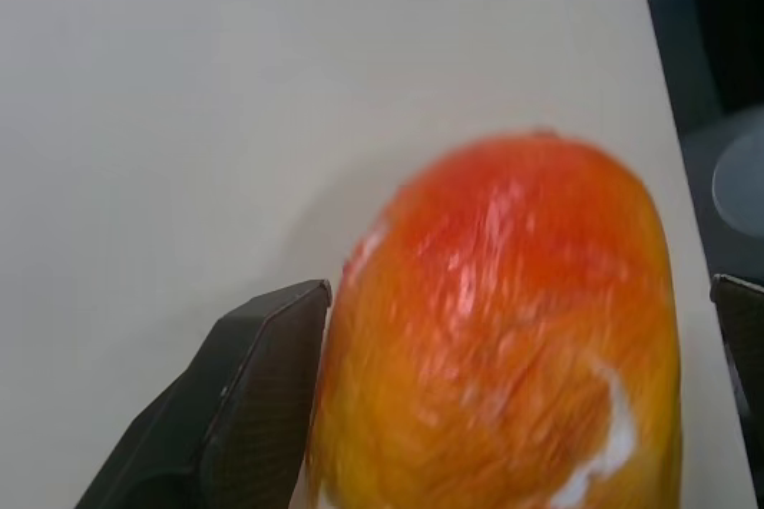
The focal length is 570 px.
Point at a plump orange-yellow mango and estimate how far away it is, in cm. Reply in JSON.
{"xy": [495, 440], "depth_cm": 6.6}
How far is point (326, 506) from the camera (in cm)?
7.2
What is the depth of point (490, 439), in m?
0.07
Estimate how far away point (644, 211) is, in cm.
8.3
